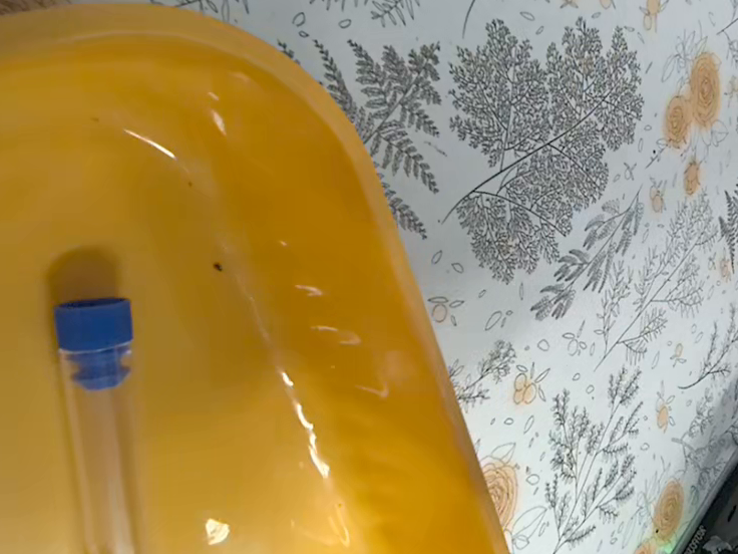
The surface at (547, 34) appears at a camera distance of 30.8 cm.
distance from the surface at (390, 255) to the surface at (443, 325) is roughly 10.7 cm
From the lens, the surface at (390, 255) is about 18.7 cm away.
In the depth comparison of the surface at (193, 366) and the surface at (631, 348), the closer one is the surface at (193, 366).
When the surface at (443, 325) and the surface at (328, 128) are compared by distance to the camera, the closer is the surface at (328, 128).
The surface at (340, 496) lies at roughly 26.2 cm from the camera.
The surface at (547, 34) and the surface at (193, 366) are 20.0 cm apart.
